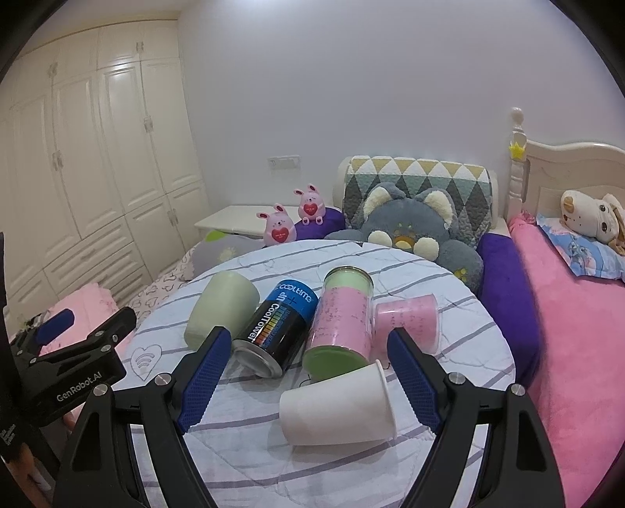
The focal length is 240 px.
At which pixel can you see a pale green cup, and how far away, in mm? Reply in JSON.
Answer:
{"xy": [220, 311], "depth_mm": 274}

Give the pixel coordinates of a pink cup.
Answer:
(408, 322)

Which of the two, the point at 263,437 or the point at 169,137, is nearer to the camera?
the point at 263,437

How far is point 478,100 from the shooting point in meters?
0.649

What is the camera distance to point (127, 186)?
4.431ft

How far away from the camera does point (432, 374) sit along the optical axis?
2.94 inches

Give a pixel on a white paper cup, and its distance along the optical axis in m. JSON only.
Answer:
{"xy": [338, 408], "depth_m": 0.154}

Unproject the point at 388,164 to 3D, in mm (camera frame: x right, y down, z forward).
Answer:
(360, -462, 969)

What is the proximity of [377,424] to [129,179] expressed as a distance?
1.995 metres

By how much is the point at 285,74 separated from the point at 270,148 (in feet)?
1.616

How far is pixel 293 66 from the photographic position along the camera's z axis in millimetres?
989

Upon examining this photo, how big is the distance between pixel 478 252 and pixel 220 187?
6.099 feet

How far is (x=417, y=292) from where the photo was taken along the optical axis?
331mm

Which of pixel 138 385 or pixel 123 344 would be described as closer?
pixel 138 385

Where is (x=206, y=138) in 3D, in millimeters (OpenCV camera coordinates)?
(-816, -1031, 1613)

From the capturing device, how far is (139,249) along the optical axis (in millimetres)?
1543

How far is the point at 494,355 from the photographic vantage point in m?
0.210

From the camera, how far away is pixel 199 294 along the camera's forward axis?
40.5cm

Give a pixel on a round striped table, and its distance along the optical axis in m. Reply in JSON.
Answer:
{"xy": [242, 461], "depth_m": 0.164}

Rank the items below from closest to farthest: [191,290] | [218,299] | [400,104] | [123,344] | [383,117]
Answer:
[218,299] < [191,290] < [123,344] < [400,104] < [383,117]

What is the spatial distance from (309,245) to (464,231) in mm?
665
